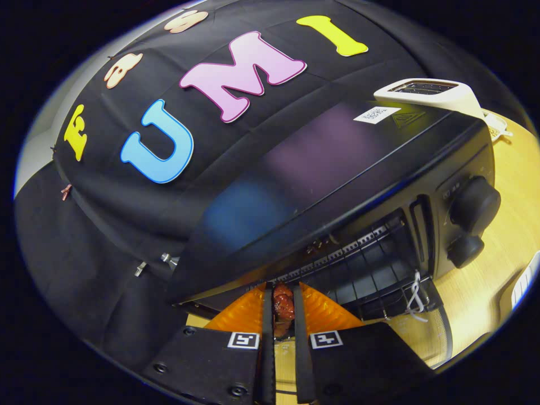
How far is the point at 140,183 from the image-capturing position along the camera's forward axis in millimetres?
667

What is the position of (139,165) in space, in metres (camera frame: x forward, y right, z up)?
(0.625, -0.554, 0.184)

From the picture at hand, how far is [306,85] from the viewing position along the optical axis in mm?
476

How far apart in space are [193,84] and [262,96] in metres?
0.259

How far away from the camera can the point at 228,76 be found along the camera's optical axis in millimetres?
463

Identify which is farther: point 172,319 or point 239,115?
point 172,319

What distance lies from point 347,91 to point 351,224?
0.634 meters

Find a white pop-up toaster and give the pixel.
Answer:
(433,93)

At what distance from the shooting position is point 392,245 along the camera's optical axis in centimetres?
20.5

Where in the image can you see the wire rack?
[365,264]

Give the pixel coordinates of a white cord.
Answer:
[414,295]

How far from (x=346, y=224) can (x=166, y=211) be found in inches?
32.21

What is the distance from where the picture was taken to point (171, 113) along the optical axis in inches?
20.77

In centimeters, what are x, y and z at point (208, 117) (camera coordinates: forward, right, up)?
(54.6, -21.2, 33.5)

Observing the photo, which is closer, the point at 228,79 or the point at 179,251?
the point at 228,79

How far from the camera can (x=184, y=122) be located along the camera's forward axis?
0.551 m

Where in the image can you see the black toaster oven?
(332, 169)

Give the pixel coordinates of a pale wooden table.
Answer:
(517, 185)

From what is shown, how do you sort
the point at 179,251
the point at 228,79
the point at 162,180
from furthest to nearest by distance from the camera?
the point at 179,251
the point at 162,180
the point at 228,79

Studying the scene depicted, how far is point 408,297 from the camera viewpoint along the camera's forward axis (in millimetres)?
139

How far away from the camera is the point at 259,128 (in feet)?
1.862

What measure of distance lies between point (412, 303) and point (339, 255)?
0.146 meters
